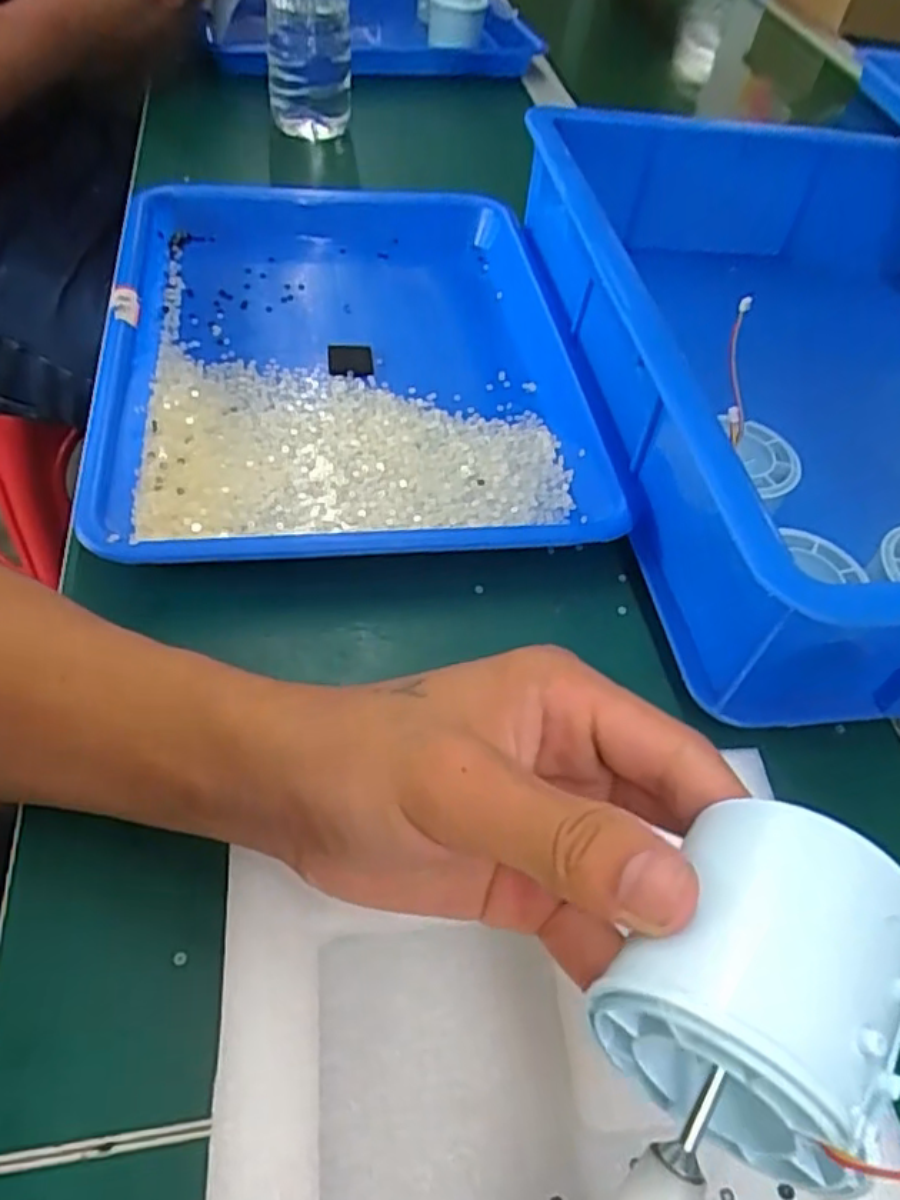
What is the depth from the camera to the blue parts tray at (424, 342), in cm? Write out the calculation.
Edge pixels: (72, 509), (629, 509)
Real size parallel to the image plane ≈ 31.5 cm
Apparent size = 629 − 72 = 557 px
Focal length ≈ 800 px
Distance = focal length × real size ÷ apparent size = 800 × 31.5 ÷ 557 = 45.2 cm
